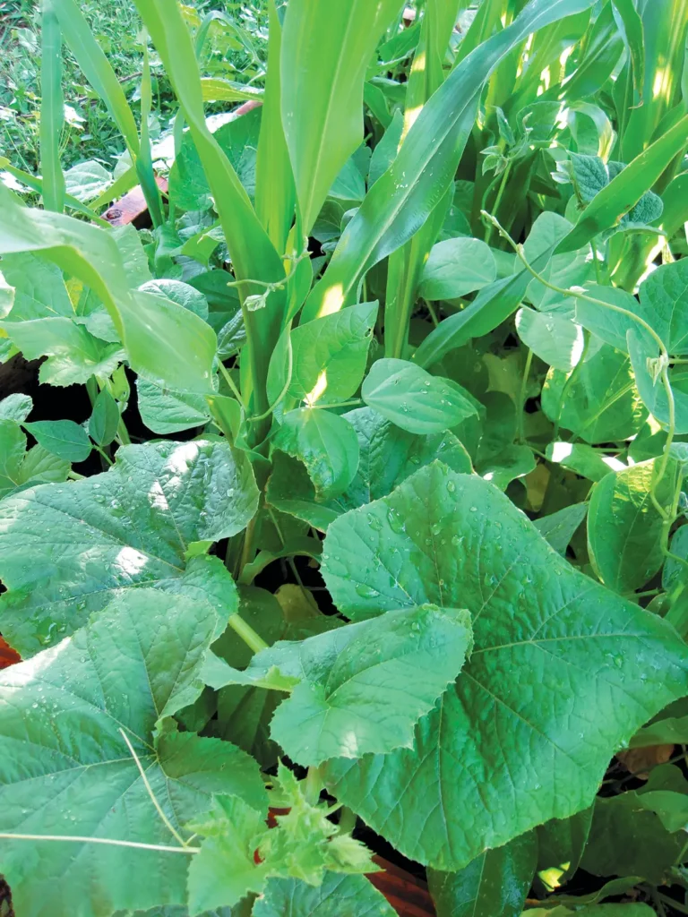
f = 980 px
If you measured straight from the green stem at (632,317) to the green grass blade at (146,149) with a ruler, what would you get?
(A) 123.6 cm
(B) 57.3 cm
(B)
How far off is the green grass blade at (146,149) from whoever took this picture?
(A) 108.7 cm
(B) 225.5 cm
(A)
